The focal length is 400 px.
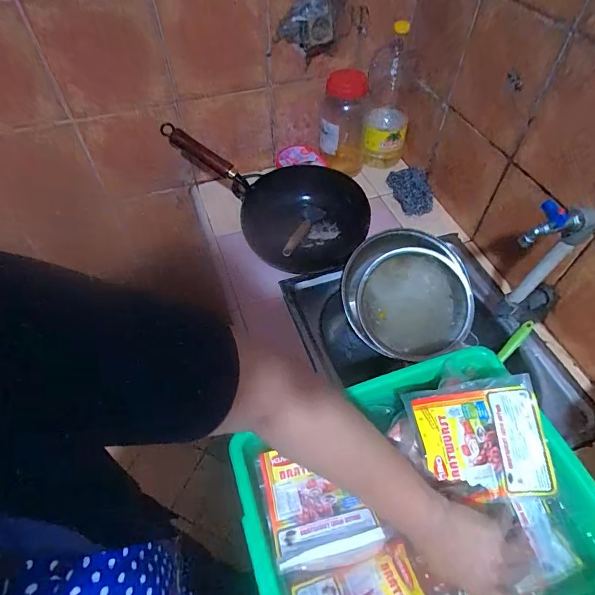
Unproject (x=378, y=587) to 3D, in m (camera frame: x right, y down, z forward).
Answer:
(0.087, 0.312, 0.427)

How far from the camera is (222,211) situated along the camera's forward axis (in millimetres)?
1112

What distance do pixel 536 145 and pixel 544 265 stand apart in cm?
21.9

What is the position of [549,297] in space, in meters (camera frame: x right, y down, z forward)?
(0.447, 0.001, 0.711)

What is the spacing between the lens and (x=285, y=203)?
0.905 metres

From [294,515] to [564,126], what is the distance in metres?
0.664

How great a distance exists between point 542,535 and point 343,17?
947mm

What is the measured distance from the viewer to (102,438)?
0.269 meters

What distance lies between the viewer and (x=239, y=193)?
1007mm

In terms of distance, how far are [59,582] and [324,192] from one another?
0.809 meters

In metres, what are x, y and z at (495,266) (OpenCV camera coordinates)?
(0.413, -0.064, 0.837)

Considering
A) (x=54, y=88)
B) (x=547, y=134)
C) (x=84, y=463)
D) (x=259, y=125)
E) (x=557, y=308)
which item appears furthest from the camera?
(x=259, y=125)

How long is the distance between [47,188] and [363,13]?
2.774 feet

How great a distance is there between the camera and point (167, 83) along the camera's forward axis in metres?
0.927

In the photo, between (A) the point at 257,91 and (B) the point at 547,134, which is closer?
(B) the point at 547,134

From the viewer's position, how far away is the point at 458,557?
388 millimetres

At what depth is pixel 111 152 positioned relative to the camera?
999 mm

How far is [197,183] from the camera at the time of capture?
1033 mm

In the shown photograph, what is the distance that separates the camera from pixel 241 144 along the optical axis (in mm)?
1048

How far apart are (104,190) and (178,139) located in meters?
0.351

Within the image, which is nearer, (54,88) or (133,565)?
(133,565)

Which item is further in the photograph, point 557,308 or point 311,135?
point 311,135

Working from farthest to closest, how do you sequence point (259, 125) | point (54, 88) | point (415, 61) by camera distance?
point (259, 125) → point (415, 61) → point (54, 88)
